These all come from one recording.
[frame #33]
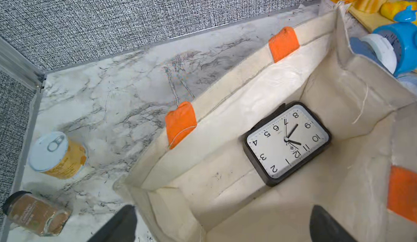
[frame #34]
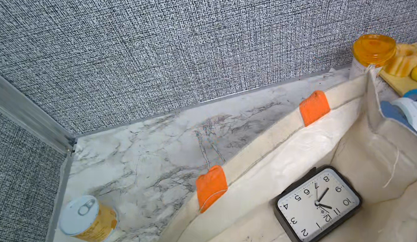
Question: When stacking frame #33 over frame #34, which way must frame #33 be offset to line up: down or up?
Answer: Down

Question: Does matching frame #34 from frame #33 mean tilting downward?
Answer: No

